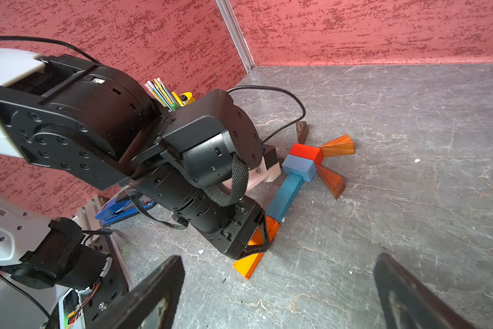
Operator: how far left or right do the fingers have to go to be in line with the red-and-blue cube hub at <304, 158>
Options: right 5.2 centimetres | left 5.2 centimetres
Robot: right 5.2 centimetres
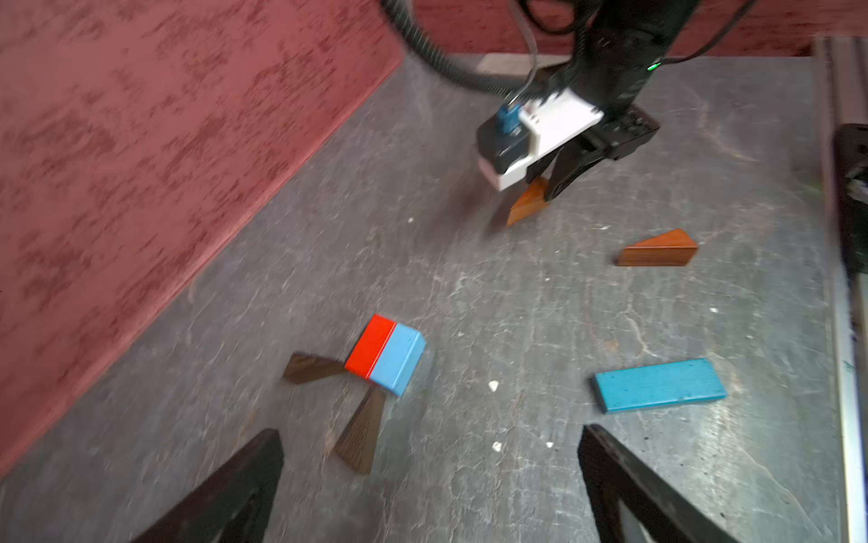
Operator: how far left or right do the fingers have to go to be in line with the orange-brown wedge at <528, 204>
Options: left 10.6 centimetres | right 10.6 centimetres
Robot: right 10.6 centimetres
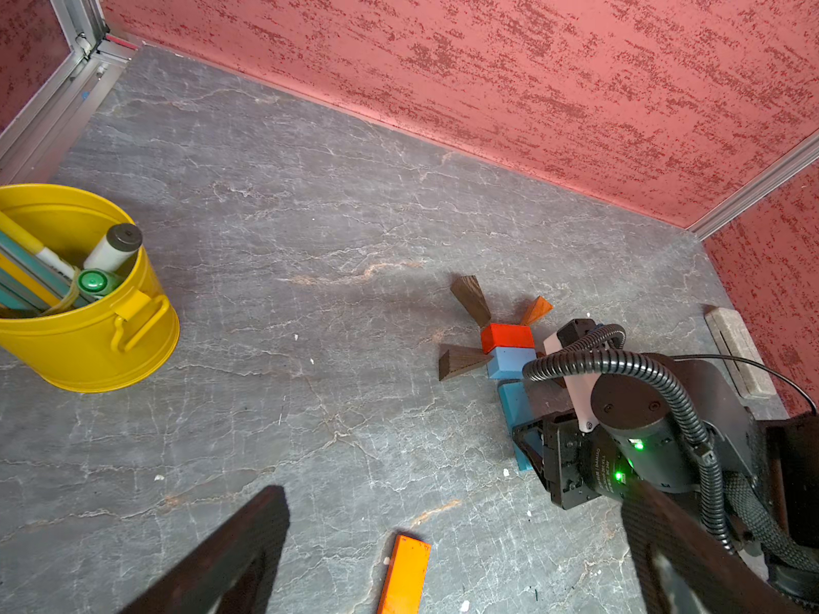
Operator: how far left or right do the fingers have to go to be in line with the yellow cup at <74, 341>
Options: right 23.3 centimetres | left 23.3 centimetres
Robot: left 23.3 centimetres
